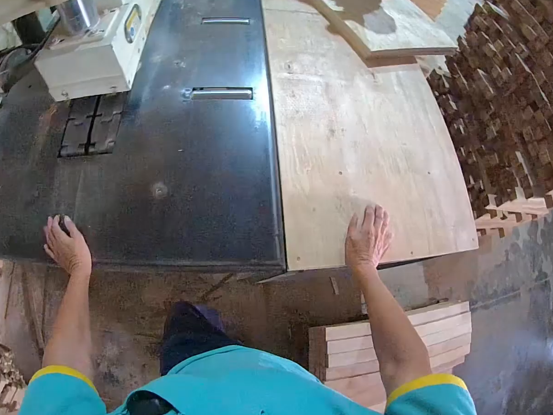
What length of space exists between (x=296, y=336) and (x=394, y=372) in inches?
39.81

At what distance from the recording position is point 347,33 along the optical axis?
2.673 feet

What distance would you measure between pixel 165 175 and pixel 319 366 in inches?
37.42

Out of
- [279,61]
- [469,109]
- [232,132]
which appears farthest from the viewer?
[469,109]

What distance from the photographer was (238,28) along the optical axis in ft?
2.56

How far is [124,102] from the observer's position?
634 mm

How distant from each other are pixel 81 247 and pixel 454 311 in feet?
4.89

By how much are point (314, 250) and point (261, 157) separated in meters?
0.24

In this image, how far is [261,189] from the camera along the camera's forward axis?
0.61m

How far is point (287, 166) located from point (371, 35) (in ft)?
2.02

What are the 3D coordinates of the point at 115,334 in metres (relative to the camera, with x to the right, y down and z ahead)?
(-0.783, 0.638, 1.119)

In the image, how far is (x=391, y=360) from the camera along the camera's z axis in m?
0.34

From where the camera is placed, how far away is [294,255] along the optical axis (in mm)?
593

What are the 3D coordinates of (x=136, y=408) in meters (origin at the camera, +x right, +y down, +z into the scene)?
(-0.138, 0.208, 0.206)

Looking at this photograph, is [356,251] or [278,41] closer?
[356,251]

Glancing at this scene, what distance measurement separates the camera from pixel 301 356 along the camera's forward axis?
125.2cm

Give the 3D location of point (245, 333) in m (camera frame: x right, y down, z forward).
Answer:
(-0.139, 0.590, 1.222)

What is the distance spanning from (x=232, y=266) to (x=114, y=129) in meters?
0.45

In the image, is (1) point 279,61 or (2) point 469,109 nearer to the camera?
(1) point 279,61

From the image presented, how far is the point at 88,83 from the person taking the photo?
52.0 cm

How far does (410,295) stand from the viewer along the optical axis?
1443 mm

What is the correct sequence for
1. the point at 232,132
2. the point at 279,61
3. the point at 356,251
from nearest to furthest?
the point at 356,251
the point at 232,132
the point at 279,61
